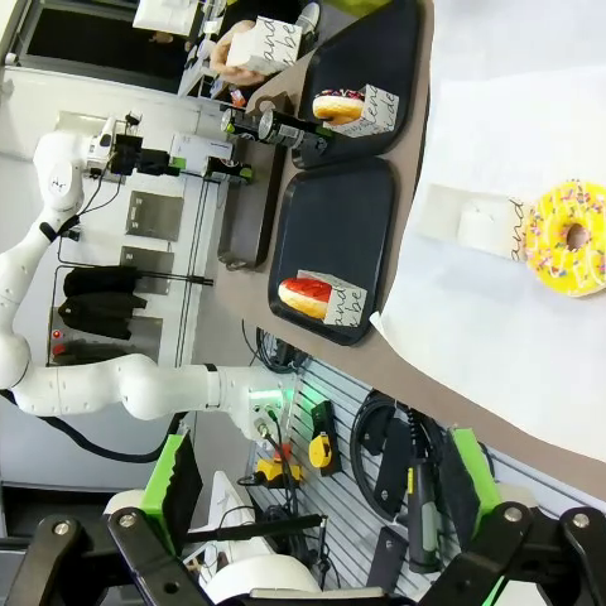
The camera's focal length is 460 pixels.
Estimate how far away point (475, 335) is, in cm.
40.4
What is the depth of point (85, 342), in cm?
292.6
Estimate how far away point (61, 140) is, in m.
0.84
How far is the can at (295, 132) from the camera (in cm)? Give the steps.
True span ≈ 11.2 cm
Endpoints: (259, 123), (329, 141)
Apparent span = √((329 - 259)² + (141 - 123)²) = 72 px
Distance from the camera = focal length · true span / apparent span = 460 · 11.2 / 72 = 71.6 cm
